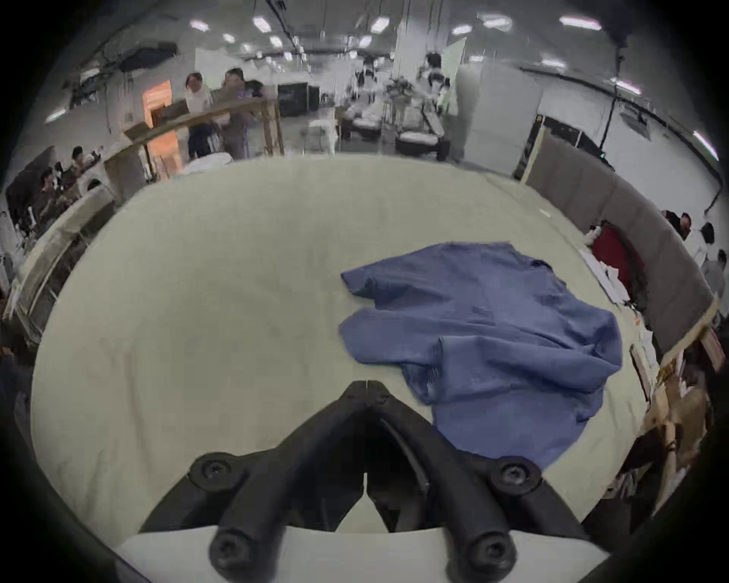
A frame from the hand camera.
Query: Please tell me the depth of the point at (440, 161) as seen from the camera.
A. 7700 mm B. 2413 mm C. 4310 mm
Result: B
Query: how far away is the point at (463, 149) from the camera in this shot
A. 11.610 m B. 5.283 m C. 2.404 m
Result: C
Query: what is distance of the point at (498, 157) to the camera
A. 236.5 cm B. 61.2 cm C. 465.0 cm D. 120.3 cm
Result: A
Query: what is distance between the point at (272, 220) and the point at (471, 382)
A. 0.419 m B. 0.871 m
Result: A
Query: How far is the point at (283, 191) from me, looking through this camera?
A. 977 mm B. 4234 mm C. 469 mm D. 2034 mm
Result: C
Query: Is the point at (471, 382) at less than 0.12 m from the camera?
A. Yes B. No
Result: B
